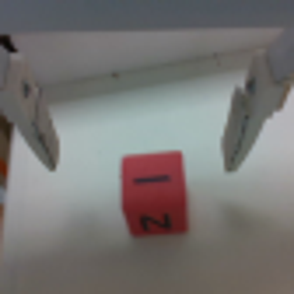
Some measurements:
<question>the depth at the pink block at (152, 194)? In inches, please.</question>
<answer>7.4 in</answer>
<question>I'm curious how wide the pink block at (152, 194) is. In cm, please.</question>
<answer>3.0 cm</answer>
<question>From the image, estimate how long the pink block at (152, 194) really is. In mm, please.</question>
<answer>43 mm</answer>
